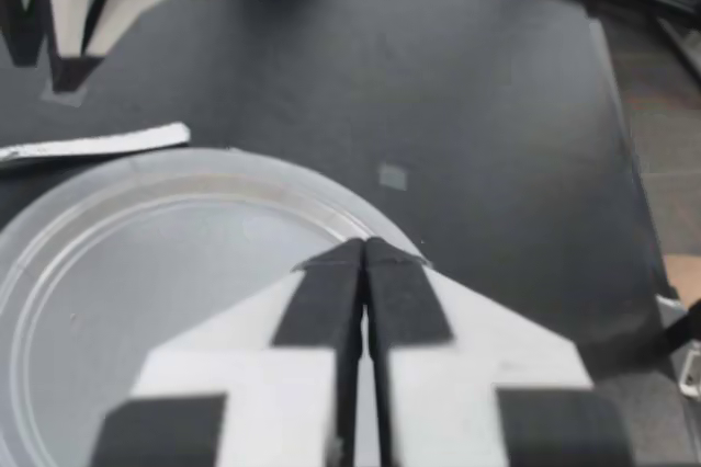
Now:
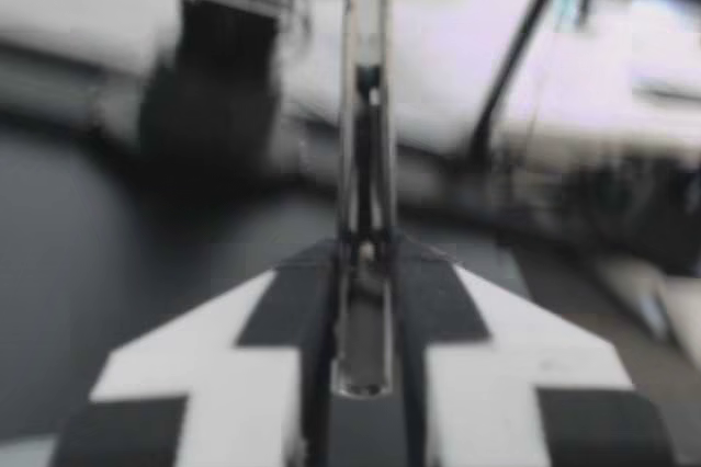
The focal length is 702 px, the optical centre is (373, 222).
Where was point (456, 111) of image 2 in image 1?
out of view
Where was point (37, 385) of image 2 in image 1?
[177, 65]
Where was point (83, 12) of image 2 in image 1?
out of view
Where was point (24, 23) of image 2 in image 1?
out of view
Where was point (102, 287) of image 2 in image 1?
out of view
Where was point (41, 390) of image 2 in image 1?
[180, 70]
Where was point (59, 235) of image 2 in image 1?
out of view
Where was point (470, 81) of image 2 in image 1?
out of view
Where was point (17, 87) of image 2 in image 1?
out of view
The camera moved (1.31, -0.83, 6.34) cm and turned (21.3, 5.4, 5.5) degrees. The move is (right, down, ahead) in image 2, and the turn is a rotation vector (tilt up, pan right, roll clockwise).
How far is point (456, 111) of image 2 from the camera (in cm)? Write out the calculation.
In image 1: out of view, so can't triangulate
Depth by eye ≈ 105.0 cm
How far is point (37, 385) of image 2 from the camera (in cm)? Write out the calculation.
In image 1: (177, 65)
Lens distortion: small
Corrected for the turn = (177, 65) rotated by (-21.3, -5.4, -5.5) degrees = (103, 352)
Parallax in x = 103 − 37 = 66 px
Pixels from centre = 103 − 373 = -270 px
Depth = (focal length × move right − pixels from centre × move ahead) ÷ parallax = (702 × 1.31 − (-270) × 6.34) ÷ 66 = (919.62 − (-1711.8)) ÷ 66 = 2631.42 ÷ 66 = 39.9 cm
